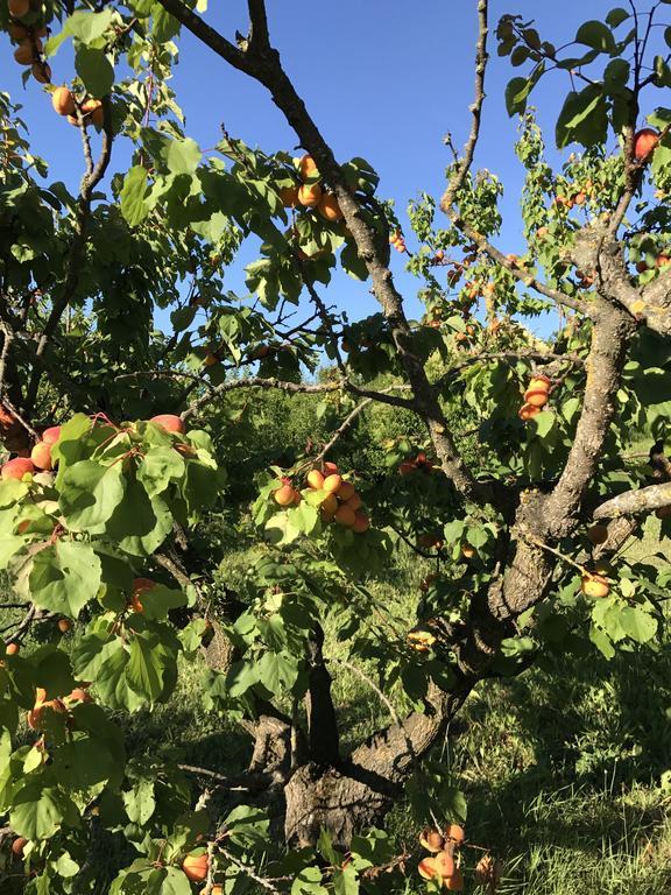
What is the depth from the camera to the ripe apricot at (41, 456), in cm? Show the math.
Edges: (42, 441), (42, 470)
True size across the view ≈ 5.2 cm
Apparent size = 470 − 441 = 29 px
Focal length ≈ 570 px
Distance = focal length × true size ÷ apparent size = 570 × 5.2 ÷ 29 = 102.2 cm
